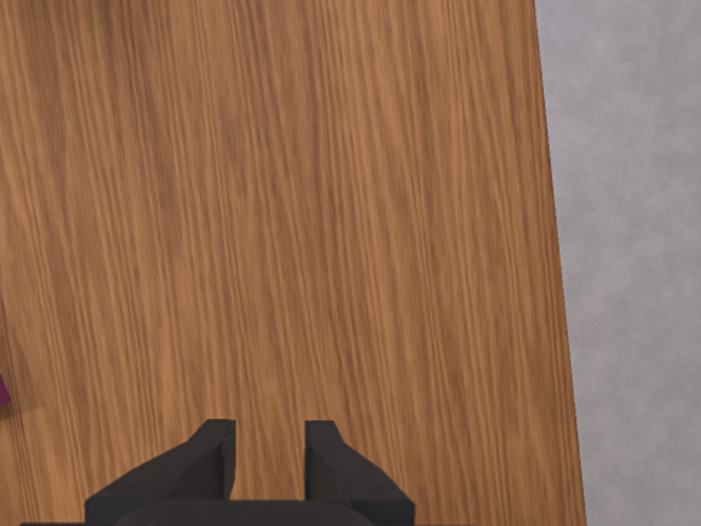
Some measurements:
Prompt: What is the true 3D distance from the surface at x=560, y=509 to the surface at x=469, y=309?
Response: Looks like 11.5 centimetres.

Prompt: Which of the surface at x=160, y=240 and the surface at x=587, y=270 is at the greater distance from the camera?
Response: The surface at x=587, y=270 is the more distant one.

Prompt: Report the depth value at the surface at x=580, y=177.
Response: I'd estimate 115.9 centimetres.

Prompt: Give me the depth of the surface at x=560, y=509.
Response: The camera is 27.5 centimetres from the surface at x=560, y=509.

